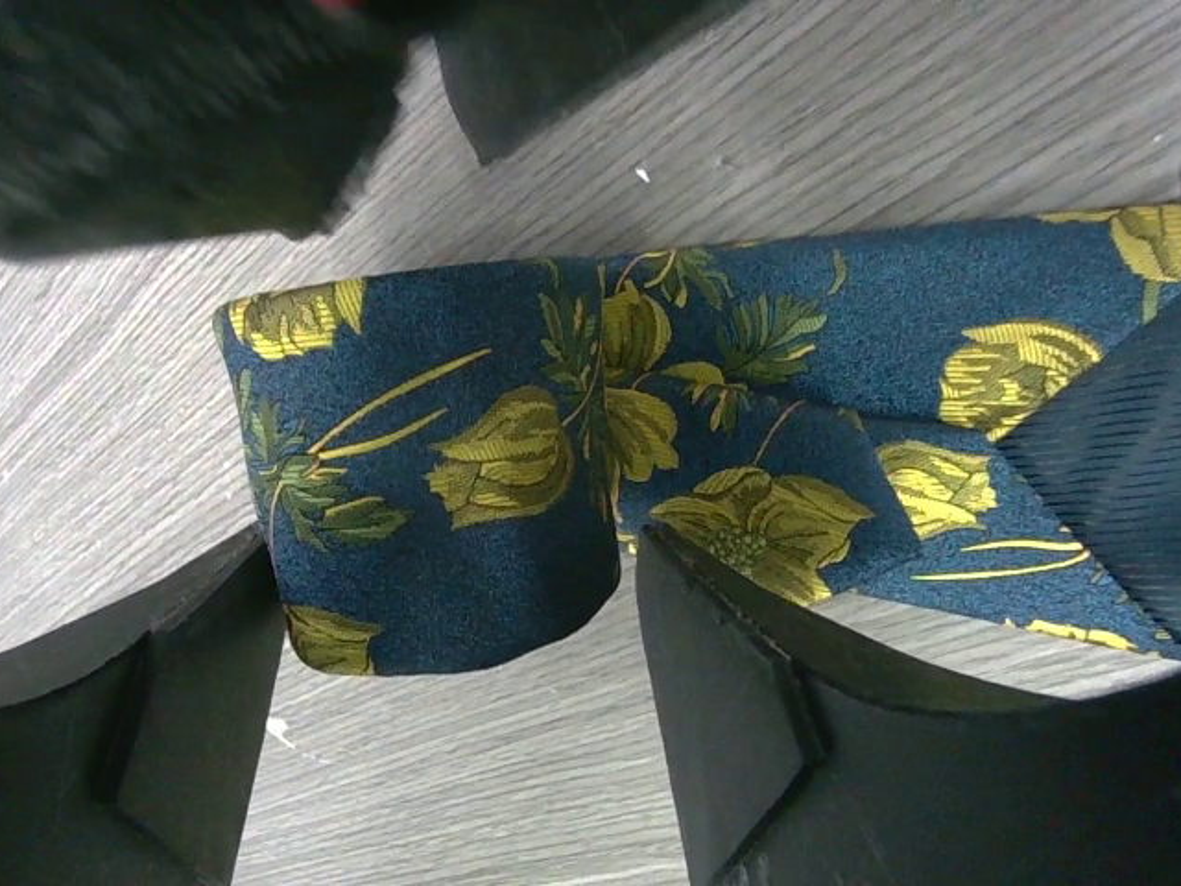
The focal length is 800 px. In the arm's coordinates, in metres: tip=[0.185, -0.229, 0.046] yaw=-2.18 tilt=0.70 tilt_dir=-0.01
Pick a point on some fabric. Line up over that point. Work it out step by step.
Fabric: pixel (759, 395)
Going straight down, the gripper lands at: (460, 543)
Offset right in the picture: about 0.047 m
Offset up in the picture: about 0.028 m
Picture right, in the arm's axes = (cos(yaw), sin(yaw)) = (cos(-2.18), sin(-2.18)) = (-0.572, -0.820)
Picture up, in the arm's axes = (-sin(yaw), cos(yaw)) = (0.820, -0.572)
Move = offset right * picture right + offset up * picture up = 0.047 * (-0.572, -0.820) + 0.028 * (0.820, -0.572) = (-0.004, -0.055) m
Goal = tip + move = (0.185, -0.229) + (-0.004, -0.055) = (0.181, -0.284) m
Distance to move = sqrt((-0.004)^2 + (-0.055)^2) = 0.055 m
Already lined up (within 0.02 m)? 0.055 >= 0.02, so no
